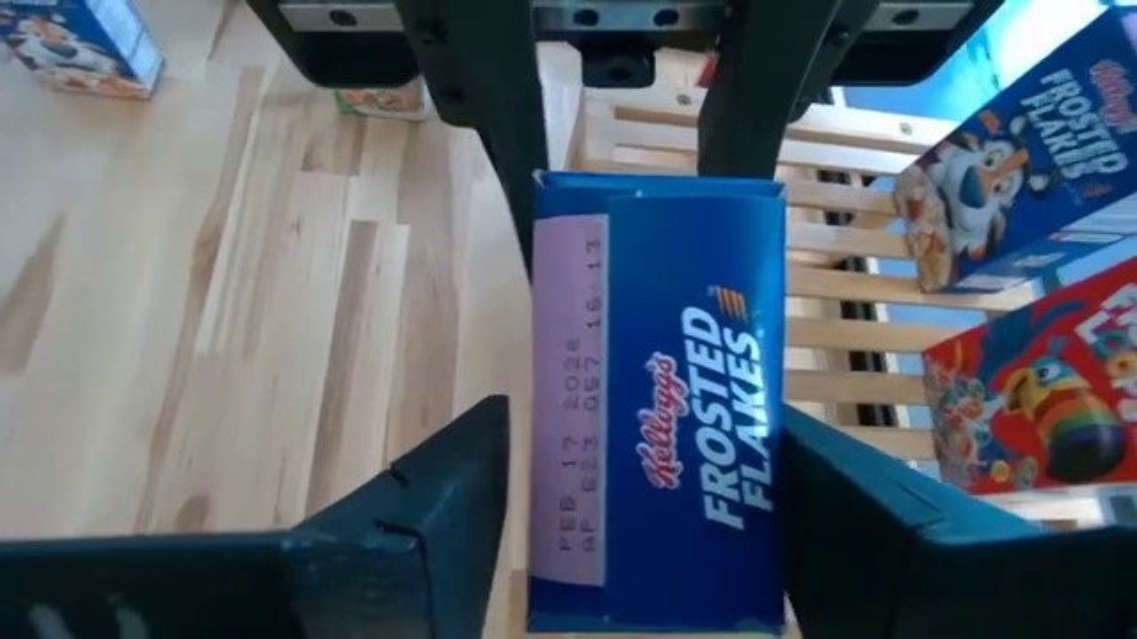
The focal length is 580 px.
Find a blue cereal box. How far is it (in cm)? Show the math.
Pixel: (658, 247)
Edge pixels: (535, 401), (778, 403)
Size in pixels = sqrt((778 - 535)^2 + (403 - 401)^2) = 243 px
Actual size ≈ 3.6 cm
Distance from the camera = focal length * actual size / size in pixels = 580 * 3.6 / 243 = 8.6 cm
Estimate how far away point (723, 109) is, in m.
0.12
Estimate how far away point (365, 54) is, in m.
0.17
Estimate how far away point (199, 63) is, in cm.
46.7
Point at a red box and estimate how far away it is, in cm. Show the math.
Pixel: (1033, 375)
Edge pixels: (1029, 306), (1044, 486)
Size in pixels = sqrt((1044 - 1029)^2 + (486 - 306)^2) = 181 px
Actual size ≈ 7.1 cm
Distance from the camera = focal length * actual size / size in pixels = 580 * 7.1 / 181 = 22.8 cm
